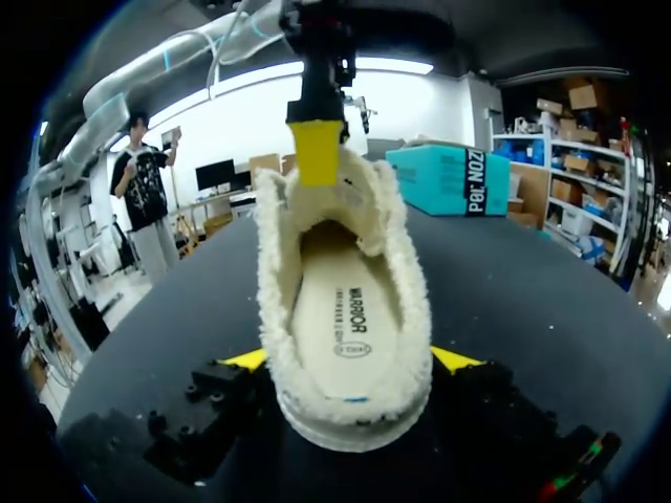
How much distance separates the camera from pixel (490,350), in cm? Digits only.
11.4

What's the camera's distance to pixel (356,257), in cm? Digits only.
16.9

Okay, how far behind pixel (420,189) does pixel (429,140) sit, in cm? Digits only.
110.2

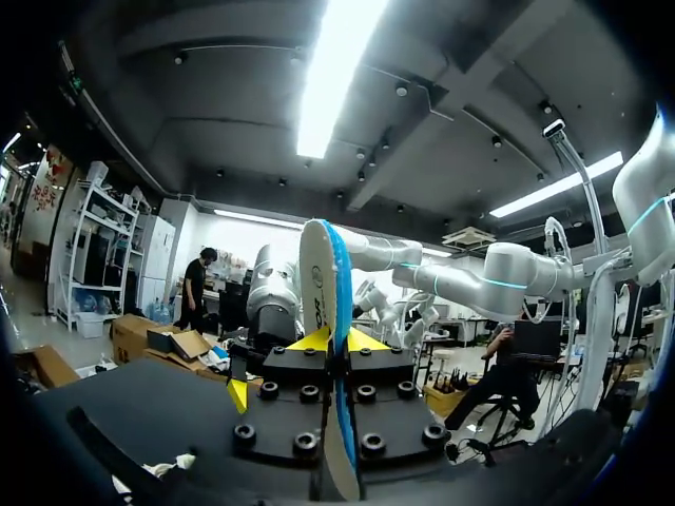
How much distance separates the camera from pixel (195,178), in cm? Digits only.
412.8

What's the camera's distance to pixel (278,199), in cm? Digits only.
449.4

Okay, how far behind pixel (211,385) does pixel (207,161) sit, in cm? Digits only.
321.6

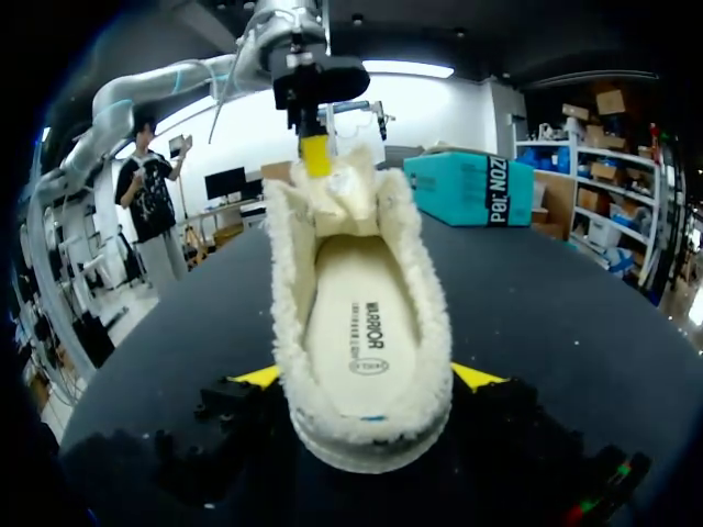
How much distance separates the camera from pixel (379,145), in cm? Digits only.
271.7

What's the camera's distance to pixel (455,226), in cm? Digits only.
42.2

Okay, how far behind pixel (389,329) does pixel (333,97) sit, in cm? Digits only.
8.7

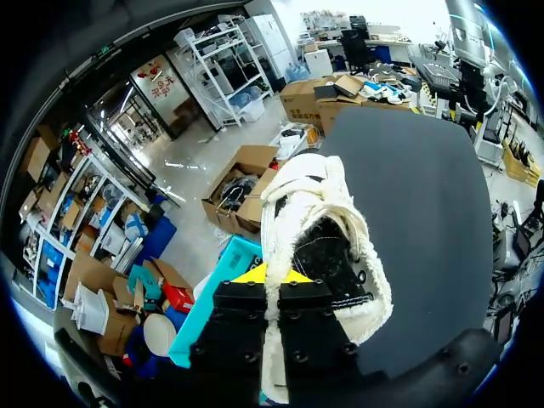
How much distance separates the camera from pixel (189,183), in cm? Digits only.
244.1

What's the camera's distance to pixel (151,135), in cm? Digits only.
351.6

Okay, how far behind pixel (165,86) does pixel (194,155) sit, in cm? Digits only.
86.9

